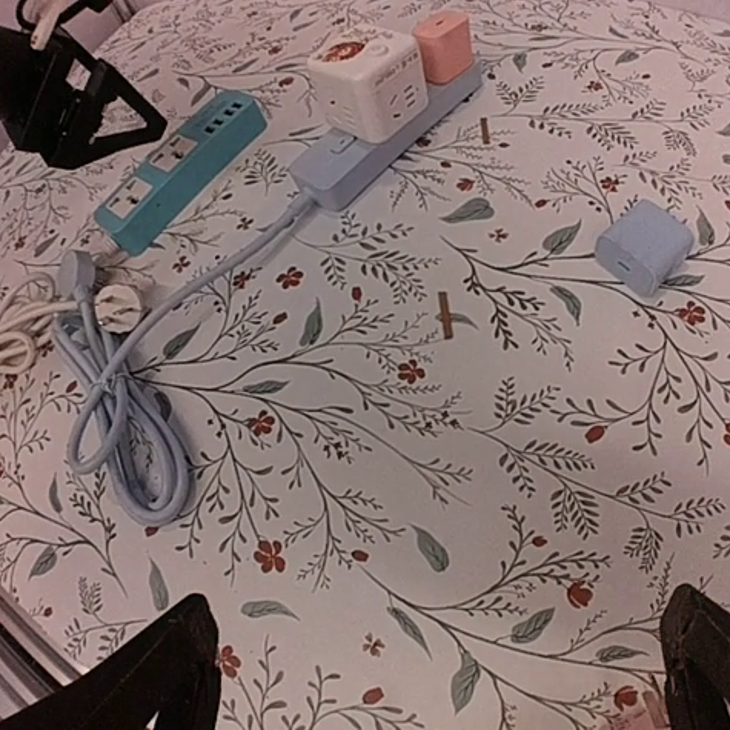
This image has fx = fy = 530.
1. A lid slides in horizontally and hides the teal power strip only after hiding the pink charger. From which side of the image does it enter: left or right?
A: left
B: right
B
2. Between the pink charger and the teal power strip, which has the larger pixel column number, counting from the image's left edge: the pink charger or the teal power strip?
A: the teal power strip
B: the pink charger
B
